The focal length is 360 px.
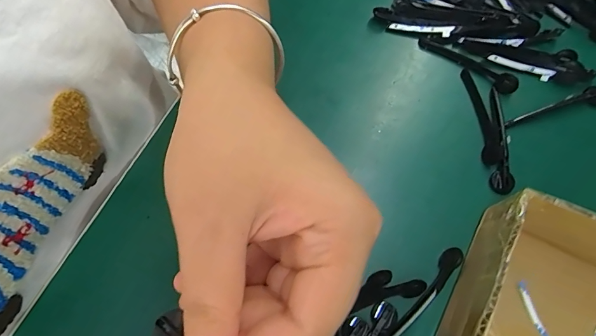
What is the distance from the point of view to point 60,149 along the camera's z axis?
7.44 inches

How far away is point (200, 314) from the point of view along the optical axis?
4.47 inches

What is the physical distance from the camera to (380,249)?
22.3 cm

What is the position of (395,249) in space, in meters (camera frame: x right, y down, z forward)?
(0.060, 0.050, 0.222)

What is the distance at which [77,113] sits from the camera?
0.187 m

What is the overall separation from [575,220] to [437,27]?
0.158 metres

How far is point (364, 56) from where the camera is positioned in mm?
277

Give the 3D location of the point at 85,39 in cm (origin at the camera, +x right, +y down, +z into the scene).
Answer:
(-10.6, -6.4, 18.2)

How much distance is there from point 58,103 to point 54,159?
0.105ft

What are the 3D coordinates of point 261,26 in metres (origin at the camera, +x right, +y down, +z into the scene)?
(-0.019, -0.073, 0.189)

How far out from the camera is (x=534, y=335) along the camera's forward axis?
0.200 metres

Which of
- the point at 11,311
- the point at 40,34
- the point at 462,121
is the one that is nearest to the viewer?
the point at 40,34

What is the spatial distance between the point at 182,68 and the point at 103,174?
0.099m

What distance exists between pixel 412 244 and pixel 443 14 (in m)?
0.172

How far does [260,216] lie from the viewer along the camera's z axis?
12.2 centimetres

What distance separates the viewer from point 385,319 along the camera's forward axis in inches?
8.29

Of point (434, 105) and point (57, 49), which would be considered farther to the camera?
point (434, 105)

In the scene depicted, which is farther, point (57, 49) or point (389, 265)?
point (389, 265)

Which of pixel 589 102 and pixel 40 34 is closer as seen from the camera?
pixel 40 34

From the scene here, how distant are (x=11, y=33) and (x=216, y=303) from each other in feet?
0.464

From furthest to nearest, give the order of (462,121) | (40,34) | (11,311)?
(462,121)
(11,311)
(40,34)

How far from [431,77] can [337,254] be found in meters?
0.192

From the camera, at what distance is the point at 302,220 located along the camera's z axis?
12.0 cm
